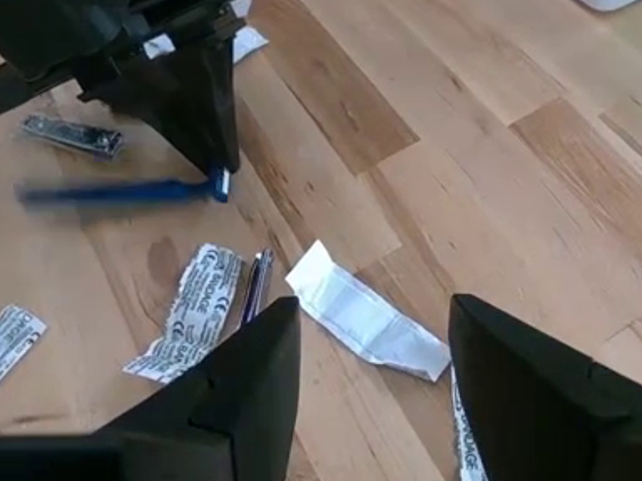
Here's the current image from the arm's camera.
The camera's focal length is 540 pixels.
Prompt: Guess how far the metal nail clipper at (72, 134) is from the lens. In cm, please. Roughly is fine. Tell me briefly.
Response: 32cm from the camera.

Prompt: Distance, the metal nail clipper at (72, 134) to the long handle at (106, 192) (cm)? Roughly is fine. Tell me briefly.
Response: Somewhere around 5cm.

Prompt: Is it more than 56cm from the camera to the long handle at (106, 192)?
Response: No.

Prompt: depth from camera for the spot at pixel (270, 354)
In cm, please. Roughly is fine. Tell me briefly.
Response: Around 8cm.

Prompt: please estimate depth for the white sachet at (363, 314)
In cm, please. Roughly is fine. Answer in a sentence.
Response: Its depth is about 25cm.

Prompt: How distant is the white sachet at (363, 314) from the spot at pixel (298, 192) (cm)? Roughly is fine. Tell me briefly.
Response: About 8cm.

